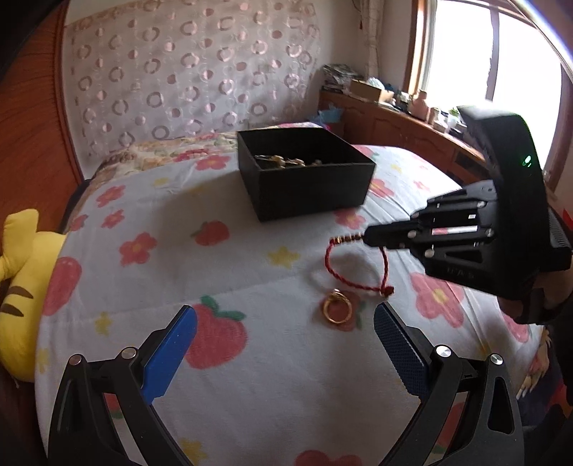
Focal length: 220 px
The spot at pixel (400, 412) and the spot at pixel (356, 103): which of them is farther from the lens?

The spot at pixel (356, 103).

Which of the spot at pixel (265, 326) and the spot at pixel (180, 360) is the camera farther from?

It would be the spot at pixel (265, 326).

Please report the distance between the lens and the spot at pixel (303, 148). Report lengths in cm.

29.2 centimeters from the camera.

Tell me which of the spot at pixel (239, 257) and the spot at pixel (131, 103) sits nearer to the lens.

That would be the spot at pixel (239, 257).

what is distance between the spot at pixel (400, 412) and the spot at pixel (180, 360)
Report lengths in cm.

Around 13.5 centimeters.

Could you tell me how far apart the spot at pixel (356, 103) and the spot at pixel (239, 257) really are? Report lengths in cm.

I'd say 190.0 centimeters.

Estimate the distance that separates the spot at pixel (131, 103) and the spot at pixel (265, 326). Report lengths in cm.

I'd say 206.8 centimeters.

